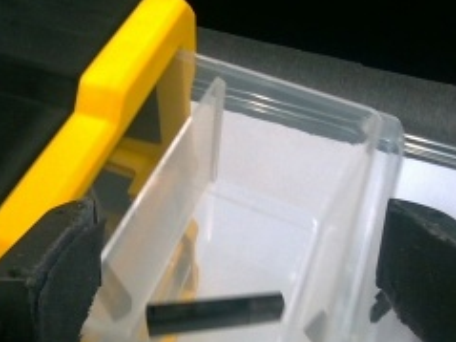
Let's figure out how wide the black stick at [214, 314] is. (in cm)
roughly 1.4 cm
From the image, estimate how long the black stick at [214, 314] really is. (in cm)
roughly 6.2 cm
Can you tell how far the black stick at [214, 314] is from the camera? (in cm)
roughly 18.9 cm
